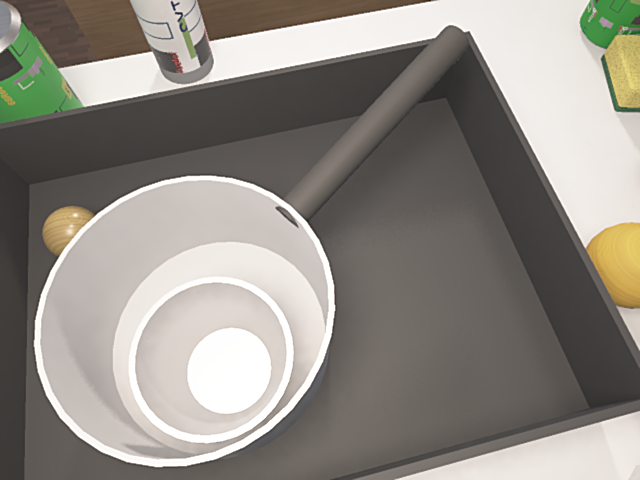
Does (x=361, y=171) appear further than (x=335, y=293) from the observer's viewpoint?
Yes

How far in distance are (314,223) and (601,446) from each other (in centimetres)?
26.2

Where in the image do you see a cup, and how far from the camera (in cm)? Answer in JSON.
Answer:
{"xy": [210, 359], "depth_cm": 33.0}

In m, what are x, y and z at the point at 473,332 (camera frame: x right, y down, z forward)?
(0.116, 0.070, 0.354)

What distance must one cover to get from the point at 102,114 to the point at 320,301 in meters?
0.222

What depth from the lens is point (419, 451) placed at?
32.0 cm

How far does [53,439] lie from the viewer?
1.074 ft

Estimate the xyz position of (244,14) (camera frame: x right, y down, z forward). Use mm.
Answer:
(-136, -406, 844)

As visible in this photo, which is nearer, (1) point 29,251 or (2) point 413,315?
(2) point 413,315

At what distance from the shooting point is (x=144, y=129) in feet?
1.276

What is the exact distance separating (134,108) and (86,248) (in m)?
0.128

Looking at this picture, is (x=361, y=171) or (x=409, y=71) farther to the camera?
(x=361, y=171)

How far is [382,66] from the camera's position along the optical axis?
0.391m

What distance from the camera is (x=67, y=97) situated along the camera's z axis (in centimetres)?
39.6

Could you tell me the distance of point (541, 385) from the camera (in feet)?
1.105

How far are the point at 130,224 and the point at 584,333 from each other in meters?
0.315

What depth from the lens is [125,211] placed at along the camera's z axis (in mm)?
305

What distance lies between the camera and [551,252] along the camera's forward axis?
1.092 feet
